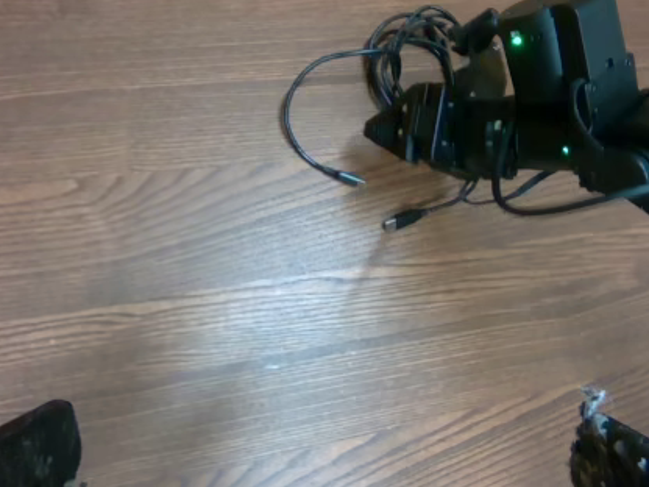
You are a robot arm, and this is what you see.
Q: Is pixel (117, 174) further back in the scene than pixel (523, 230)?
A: no
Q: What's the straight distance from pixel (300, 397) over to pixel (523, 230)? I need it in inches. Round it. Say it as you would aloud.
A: twelve inches
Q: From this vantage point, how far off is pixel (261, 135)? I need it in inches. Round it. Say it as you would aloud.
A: twenty-one inches
